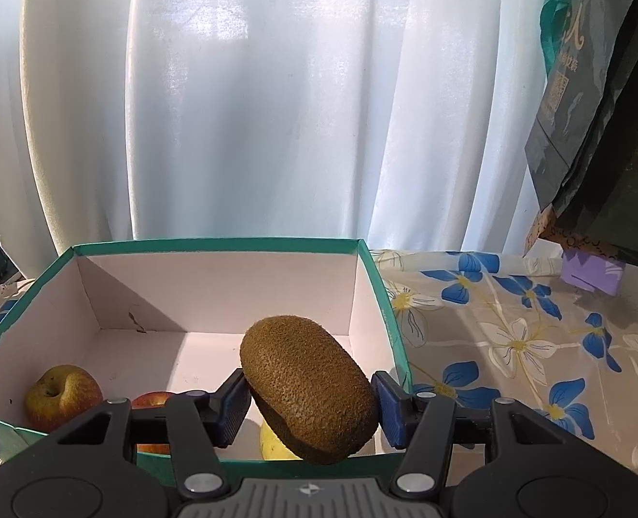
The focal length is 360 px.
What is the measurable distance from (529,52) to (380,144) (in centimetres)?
26.0

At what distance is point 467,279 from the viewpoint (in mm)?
447

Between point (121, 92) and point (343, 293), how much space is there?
367 mm

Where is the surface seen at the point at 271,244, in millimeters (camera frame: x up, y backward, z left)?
(13, -307, 41)

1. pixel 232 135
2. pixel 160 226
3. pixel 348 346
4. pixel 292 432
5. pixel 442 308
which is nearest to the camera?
pixel 292 432

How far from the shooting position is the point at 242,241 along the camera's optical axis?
305 millimetres

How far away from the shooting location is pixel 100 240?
460mm

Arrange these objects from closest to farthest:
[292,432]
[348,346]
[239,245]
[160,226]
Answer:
1. [292,432]
2. [239,245]
3. [348,346]
4. [160,226]

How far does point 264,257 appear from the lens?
1.020 ft

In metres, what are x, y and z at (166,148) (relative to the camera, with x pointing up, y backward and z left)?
(0.142, -0.408, 0.189)

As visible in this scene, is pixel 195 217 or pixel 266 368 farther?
pixel 195 217

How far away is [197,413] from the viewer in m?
0.079

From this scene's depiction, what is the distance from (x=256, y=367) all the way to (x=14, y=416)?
238mm

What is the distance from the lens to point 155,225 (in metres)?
0.460

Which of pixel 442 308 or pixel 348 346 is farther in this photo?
pixel 442 308

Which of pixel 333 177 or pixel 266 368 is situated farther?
pixel 333 177

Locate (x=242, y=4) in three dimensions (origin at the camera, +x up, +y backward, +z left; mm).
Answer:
(305, -342, 86)

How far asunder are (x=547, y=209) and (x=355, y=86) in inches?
10.63

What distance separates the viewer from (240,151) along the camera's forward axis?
0.441m

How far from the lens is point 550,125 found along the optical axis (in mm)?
319

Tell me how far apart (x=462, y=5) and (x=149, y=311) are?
0.519 m

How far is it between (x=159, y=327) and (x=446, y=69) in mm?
459

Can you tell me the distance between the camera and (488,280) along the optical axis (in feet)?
1.476
